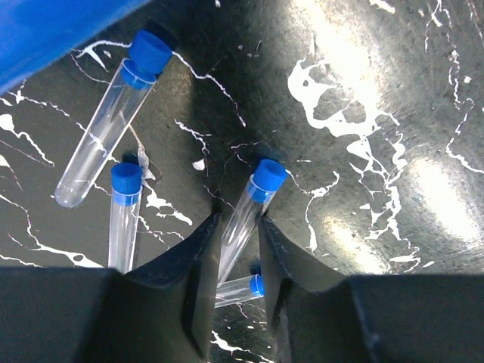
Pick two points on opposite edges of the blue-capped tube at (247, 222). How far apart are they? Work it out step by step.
True size ≈ 1.3 cm
Edge pixels: (233, 214), (255, 227)
Apparent size = sqrt((255 - 233)^2 + (227 - 214)^2) = 26 px
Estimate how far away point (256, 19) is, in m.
0.100
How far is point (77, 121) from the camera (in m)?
0.122
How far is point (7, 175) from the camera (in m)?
0.137
